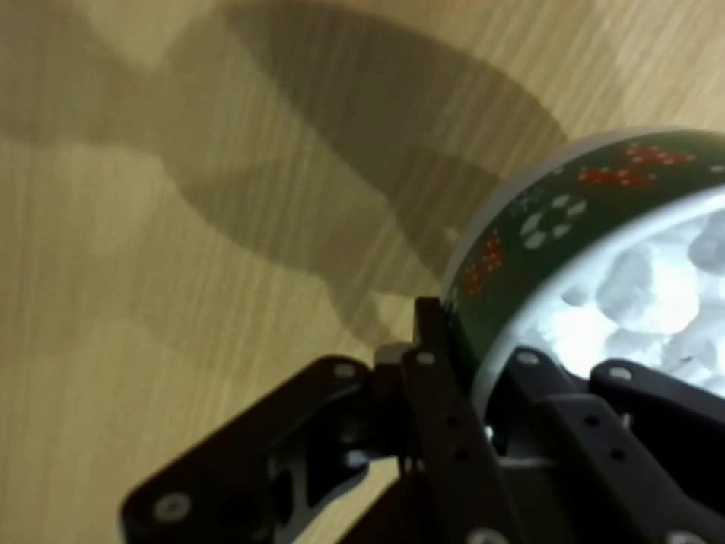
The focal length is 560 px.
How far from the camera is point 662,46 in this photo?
21.4cm

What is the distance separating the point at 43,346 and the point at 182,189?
0.540 feet

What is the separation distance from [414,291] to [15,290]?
0.849 ft

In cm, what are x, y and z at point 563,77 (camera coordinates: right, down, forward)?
(8.0, -7.8, 22.7)

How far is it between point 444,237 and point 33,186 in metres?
0.237

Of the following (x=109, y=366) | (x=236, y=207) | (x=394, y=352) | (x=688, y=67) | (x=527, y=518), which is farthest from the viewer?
(x=109, y=366)

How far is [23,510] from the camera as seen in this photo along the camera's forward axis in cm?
43.6

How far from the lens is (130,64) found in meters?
0.273

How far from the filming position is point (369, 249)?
276 mm

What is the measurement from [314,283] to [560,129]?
0.452ft

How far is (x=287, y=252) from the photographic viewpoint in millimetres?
289

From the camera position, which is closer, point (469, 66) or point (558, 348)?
point (558, 348)

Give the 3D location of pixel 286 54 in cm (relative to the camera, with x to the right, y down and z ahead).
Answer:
(-3.4, -9.8, 25.1)

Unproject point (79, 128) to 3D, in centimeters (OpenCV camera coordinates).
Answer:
(-15.1, -7.6, 29.4)

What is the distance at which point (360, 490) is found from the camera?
1.095 feet

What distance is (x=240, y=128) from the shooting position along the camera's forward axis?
0.888 ft

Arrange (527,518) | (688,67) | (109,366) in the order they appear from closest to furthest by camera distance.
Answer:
(527,518)
(688,67)
(109,366)

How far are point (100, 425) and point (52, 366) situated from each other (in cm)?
5.1

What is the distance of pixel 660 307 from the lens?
0.492 feet

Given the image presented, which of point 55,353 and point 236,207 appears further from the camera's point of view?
point 55,353

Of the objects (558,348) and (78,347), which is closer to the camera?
(558,348)

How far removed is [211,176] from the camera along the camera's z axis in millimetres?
284

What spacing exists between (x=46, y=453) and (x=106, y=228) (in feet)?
0.657
